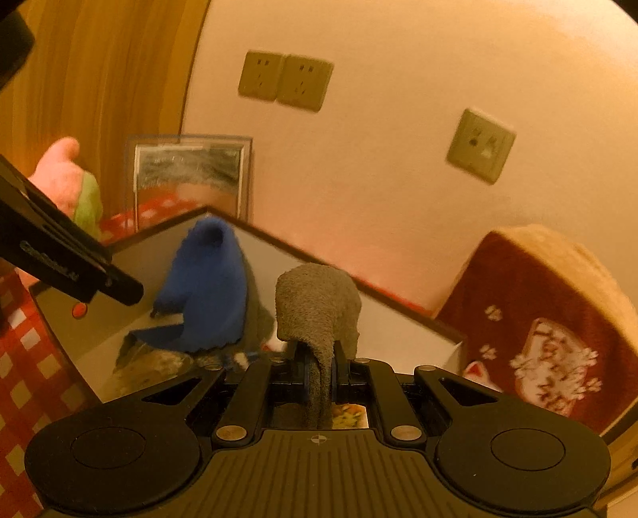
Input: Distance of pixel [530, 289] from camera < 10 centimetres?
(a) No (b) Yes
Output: a
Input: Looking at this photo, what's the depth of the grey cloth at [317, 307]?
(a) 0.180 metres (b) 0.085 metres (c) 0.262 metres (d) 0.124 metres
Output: d
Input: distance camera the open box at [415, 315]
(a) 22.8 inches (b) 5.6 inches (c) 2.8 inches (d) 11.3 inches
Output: d
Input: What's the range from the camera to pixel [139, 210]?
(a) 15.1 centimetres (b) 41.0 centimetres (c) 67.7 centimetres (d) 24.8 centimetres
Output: b
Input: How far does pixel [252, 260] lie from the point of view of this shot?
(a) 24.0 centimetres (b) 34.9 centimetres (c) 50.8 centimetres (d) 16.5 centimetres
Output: b
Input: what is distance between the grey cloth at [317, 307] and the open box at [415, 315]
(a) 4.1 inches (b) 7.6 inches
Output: b
